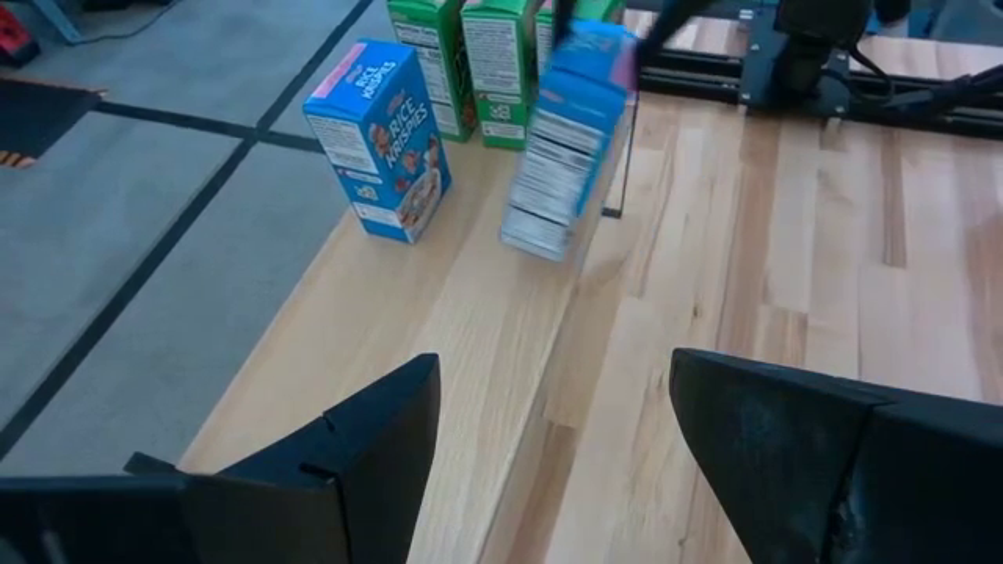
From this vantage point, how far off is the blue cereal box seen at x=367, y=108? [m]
0.294 m or so.
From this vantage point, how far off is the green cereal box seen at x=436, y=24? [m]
0.353 m, roughly.
